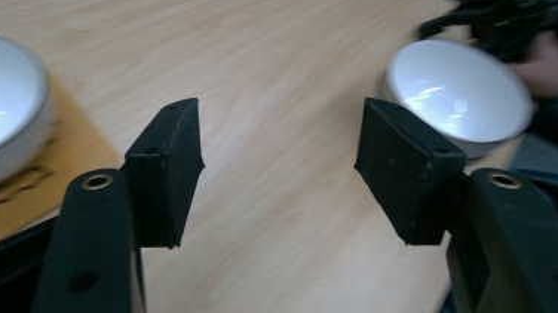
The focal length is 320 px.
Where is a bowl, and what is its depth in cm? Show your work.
Position in the image: (450, 82)
Opposite edges: (402, 49), (518, 134)
Size in pixels = sqrt((518 - 402)^2 + (134 - 49)^2) = 144 px
Physical size: about 11.7 cm
Depth = focal length * physical size / size in pixels = 320 * 11.7 / 144 = 26.0 cm
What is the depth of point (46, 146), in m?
0.26
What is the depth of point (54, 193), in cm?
24.0
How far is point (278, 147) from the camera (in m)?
0.31
